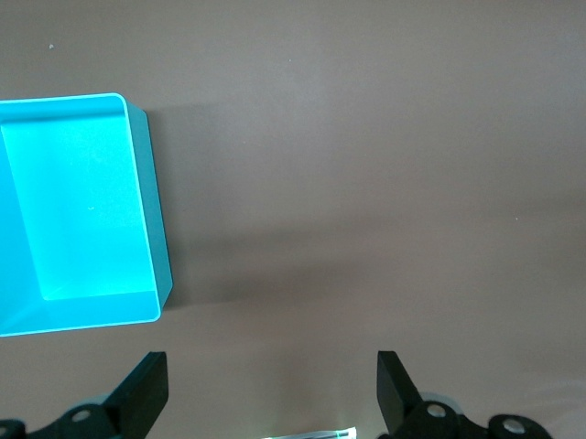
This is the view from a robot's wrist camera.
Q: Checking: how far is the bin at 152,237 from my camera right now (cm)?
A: 51.7
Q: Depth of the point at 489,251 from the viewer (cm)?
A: 63.8
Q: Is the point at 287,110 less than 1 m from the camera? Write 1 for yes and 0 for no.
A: 1
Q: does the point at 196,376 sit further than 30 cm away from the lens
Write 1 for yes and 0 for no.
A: 1
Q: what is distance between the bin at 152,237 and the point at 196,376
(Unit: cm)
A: 29.7
